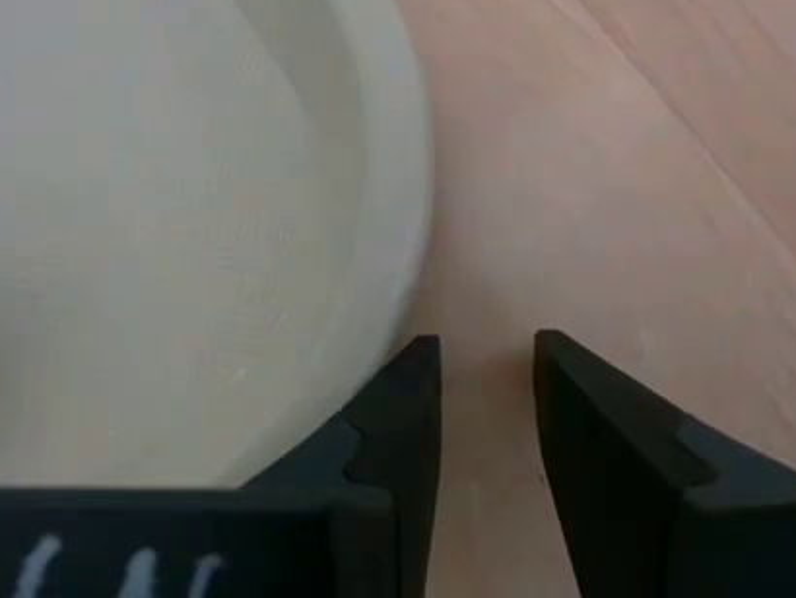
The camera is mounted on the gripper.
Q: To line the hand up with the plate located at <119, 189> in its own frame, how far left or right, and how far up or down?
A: left 7.1 centimetres; up 2.4 centimetres
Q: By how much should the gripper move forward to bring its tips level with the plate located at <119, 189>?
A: about 2.5 centimetres
